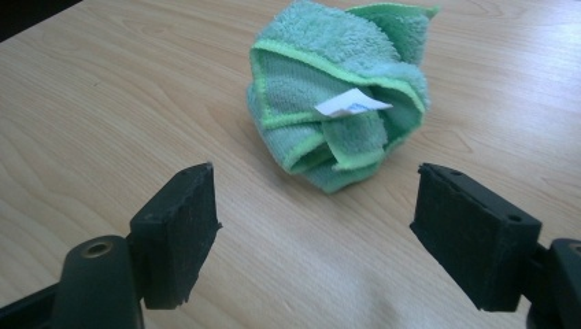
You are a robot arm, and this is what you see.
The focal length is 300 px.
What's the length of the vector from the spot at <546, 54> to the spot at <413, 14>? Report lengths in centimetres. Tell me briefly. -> ~14.1 cm
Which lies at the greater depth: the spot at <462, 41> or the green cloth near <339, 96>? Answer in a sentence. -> The spot at <462, 41> is the farther one.
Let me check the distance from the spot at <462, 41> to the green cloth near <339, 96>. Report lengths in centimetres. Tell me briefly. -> Roughly 17.3 cm in a straight line.
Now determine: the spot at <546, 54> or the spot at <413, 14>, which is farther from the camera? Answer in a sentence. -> The spot at <546, 54> is the more distant one.
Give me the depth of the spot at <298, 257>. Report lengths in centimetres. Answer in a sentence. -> I'd estimate 15.5 cm.
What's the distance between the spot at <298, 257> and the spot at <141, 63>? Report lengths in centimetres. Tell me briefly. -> Roughly 23.9 cm in a straight line.
